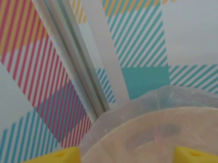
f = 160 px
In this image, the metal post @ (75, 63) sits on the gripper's left.
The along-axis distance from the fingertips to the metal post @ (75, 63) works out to 0.215 m.
